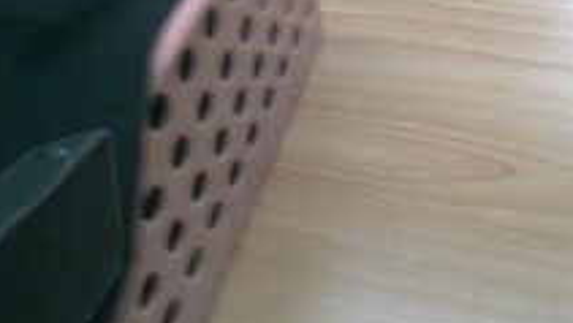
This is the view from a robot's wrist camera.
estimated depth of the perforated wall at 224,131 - 6.7 inches
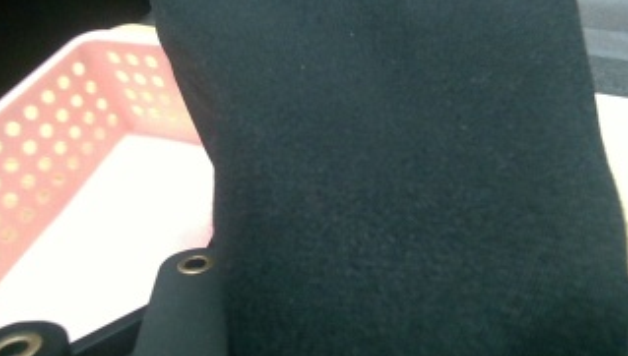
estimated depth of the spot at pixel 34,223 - 11.2 inches
